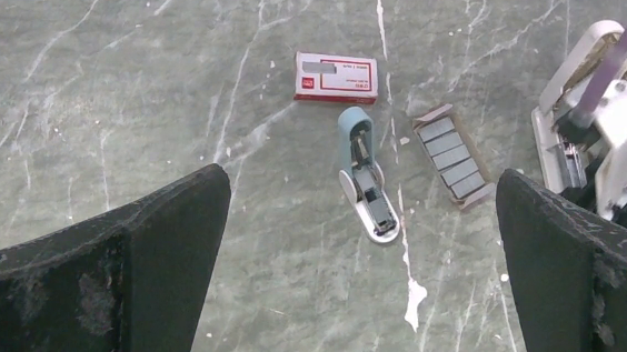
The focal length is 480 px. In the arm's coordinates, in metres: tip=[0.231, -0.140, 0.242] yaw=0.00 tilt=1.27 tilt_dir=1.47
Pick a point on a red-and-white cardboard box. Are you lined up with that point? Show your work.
Red-and-white cardboard box: at (337, 78)
Spot straight below the gripper: (277, 250)
Error right in the picture ≈ 0.035 m
Error up in the picture ≈ 0.138 m
Picture right, in the arm's axes = (cos(yaw), sin(yaw)) = (cos(0.00), sin(0.00)) = (1.000, 0.000)
Picture up, in the arm's axes = (-sin(yaw), cos(yaw)) = (0.000, 1.000)
Move = error right × picture right + error up × picture up = 0.035 × (1.000, 0.000) + 0.138 × (0.000, 1.000) = (0.035, 0.138) m
New position = tip + move = (0.231, -0.140) + (0.035, 0.138) = (0.266, -0.002) m
Distance to move = √(0.035² + 0.138²) = 0.142 m
Lined up (within 0.02 m)? 0.142 ≥ 0.02, so no
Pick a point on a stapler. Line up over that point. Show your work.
Stapler: at (359, 171)
Spot straight below the gripper: (277, 250)
Error right in the picture ≈ 0.056 m
Error up in the picture ≈ 0.060 m
Picture right, in the arm's axes = (cos(yaw), sin(yaw)) = (cos(0.00), sin(0.00)) = (1.000, 0.000)
Picture up, in the arm's axes = (-sin(yaw), cos(yaw)) = (0.000, 1.000)
Move = error right × picture right + error up × picture up = 0.056 × (1.000, 0.000) + 0.060 × (0.000, 1.000) = (0.056, 0.060) m
New position = tip + move = (0.231, -0.140) + (0.056, 0.060) = (0.287, -0.080) m
Distance to move = √(0.056² + 0.060²) = 0.082 m
Lined up to begin with (within 0.02 m)? 0.082 ≥ 0.02, so no
